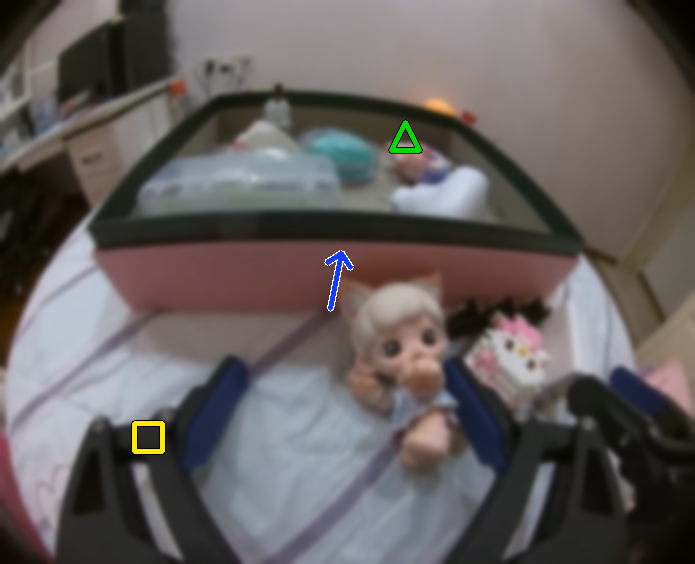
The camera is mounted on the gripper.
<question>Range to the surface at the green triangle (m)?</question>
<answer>0.270</answer>
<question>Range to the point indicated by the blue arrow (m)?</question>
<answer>0.100</answer>
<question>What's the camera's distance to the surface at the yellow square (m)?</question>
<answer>0.052</answer>
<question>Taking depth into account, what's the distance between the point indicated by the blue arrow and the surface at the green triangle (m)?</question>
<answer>0.246</answer>
